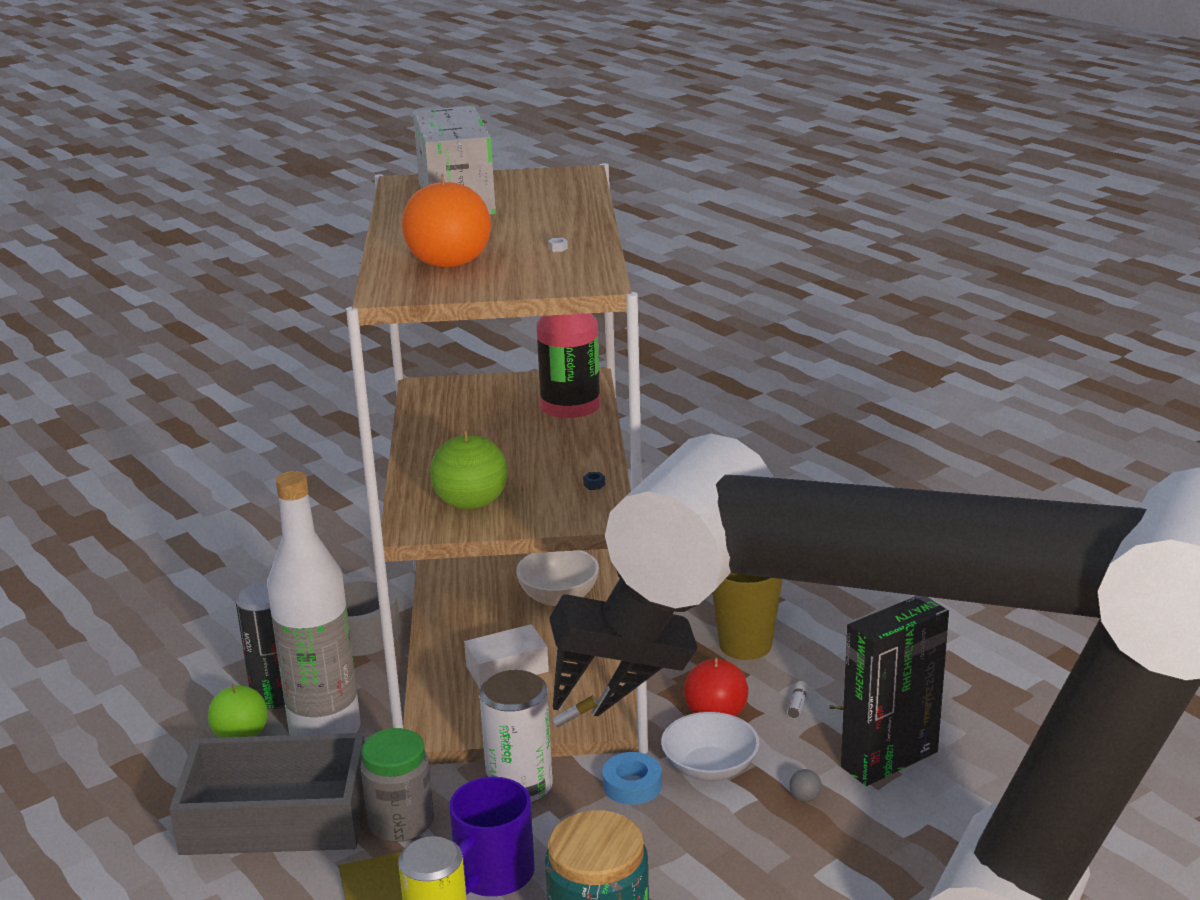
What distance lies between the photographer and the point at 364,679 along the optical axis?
178.7 centimetres

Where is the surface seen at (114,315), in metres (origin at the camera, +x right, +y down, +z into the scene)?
(-0.845, -0.234, 2.786)

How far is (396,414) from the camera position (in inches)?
70.41

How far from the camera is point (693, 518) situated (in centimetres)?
126.8

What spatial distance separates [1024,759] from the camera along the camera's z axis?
4.052 ft

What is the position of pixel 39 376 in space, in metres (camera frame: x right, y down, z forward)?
(-0.897, -0.118, 2.562)

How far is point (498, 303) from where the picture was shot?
1423 mm

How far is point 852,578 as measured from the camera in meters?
1.229

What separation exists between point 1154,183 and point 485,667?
6.933 feet

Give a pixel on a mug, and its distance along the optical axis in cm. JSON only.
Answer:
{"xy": [496, 848], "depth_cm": 144.8}

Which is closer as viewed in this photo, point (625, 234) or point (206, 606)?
point (206, 606)

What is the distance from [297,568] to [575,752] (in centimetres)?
34.3

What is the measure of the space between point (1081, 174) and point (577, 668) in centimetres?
227.0

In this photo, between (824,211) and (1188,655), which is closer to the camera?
(1188,655)

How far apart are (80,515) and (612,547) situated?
1085mm

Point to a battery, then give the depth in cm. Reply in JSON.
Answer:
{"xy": [797, 699], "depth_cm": 170.4}

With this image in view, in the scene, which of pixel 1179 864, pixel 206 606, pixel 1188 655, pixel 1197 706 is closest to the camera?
pixel 1188 655

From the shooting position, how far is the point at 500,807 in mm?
1515

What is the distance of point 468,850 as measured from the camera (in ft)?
4.701
